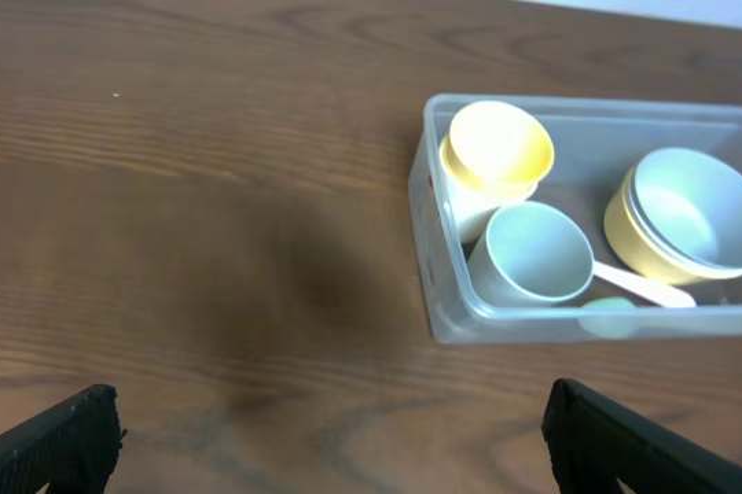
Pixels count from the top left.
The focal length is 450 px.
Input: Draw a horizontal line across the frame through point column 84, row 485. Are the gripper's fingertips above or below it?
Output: above
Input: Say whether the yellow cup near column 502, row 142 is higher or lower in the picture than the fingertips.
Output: higher
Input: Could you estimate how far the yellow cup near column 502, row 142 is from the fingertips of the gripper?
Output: 11.8 in
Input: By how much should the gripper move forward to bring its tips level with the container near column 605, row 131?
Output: 12.9 in
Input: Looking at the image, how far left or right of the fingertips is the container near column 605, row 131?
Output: right by 9.5 in
